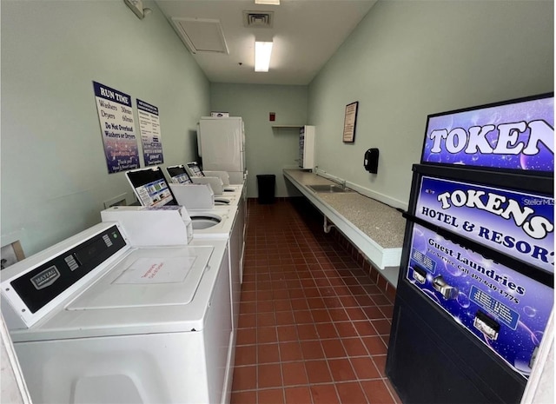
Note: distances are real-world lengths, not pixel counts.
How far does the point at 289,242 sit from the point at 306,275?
935 millimetres

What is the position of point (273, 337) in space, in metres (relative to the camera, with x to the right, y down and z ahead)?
(-0.04, 1.07, 1.79)

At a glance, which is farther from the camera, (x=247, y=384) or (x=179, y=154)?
(x=179, y=154)

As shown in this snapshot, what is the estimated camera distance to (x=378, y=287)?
7.89ft

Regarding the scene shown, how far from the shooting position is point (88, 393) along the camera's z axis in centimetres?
72

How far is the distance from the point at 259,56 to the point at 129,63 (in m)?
2.41

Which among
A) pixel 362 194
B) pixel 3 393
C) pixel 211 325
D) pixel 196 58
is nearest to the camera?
pixel 3 393

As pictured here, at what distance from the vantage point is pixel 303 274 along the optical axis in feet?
8.71

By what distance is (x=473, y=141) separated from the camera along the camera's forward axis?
87 centimetres

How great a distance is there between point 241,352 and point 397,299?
115 centimetres

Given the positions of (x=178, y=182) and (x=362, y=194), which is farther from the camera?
(x=362, y=194)

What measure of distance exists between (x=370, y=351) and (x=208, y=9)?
367 centimetres

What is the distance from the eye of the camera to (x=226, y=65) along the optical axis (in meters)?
4.21

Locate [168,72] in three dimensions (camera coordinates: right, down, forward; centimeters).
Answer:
(-133, -158, 275)

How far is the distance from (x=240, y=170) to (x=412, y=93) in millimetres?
2893

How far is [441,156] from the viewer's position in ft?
3.29

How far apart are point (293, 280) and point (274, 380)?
3.71 feet

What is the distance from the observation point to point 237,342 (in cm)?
173

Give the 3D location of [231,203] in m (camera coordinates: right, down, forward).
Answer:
(-0.46, 0.02, 2.23)

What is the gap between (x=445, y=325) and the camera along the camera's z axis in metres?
1.00

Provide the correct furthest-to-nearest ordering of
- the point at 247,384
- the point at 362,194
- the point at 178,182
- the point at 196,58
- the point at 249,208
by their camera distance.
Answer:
the point at 249,208
the point at 196,58
the point at 362,194
the point at 178,182
the point at 247,384

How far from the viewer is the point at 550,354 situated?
1.45 ft

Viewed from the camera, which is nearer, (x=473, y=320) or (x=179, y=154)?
(x=473, y=320)
